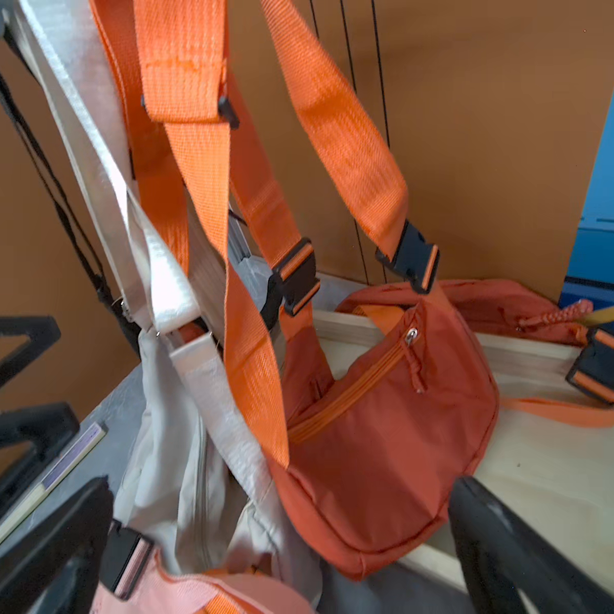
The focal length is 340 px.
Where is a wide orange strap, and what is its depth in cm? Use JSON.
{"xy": [351, 148], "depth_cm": 20.4}
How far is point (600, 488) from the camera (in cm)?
31.8
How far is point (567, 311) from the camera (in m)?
0.392
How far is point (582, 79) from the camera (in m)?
0.292
